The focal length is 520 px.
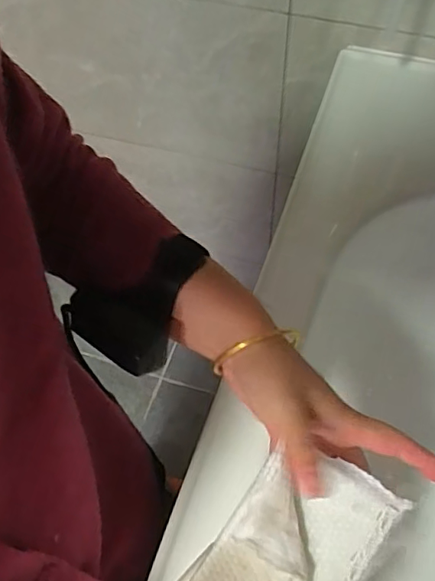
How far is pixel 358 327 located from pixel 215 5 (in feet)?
1.57

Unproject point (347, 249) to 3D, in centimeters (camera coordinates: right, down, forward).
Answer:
(15.3, -4.8, 60.5)

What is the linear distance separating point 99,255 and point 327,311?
38.4 cm

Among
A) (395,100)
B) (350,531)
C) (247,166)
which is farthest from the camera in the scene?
(247,166)

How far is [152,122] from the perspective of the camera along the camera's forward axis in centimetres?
95.8

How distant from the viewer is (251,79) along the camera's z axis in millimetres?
800

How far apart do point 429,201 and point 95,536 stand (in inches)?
18.55

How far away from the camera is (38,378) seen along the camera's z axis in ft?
0.91

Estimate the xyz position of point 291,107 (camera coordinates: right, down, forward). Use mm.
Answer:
(119, -292, 820)

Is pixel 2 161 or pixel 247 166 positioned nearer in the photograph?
pixel 2 161

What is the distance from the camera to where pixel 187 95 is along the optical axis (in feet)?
2.85

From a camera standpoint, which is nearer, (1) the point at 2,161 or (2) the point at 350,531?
(1) the point at 2,161

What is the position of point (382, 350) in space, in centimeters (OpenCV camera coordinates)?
(20.7, 7.4, 64.5)

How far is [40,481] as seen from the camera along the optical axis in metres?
0.29

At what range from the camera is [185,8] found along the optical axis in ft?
2.38

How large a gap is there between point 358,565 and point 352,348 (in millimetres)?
371

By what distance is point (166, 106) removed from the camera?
0.91 m

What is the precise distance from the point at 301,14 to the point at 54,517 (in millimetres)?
668

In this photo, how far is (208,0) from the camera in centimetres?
70.7

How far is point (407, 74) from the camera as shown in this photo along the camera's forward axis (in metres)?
0.70

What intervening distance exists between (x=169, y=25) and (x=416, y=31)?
1.135 feet

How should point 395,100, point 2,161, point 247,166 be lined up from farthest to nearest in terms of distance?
point 247,166
point 395,100
point 2,161
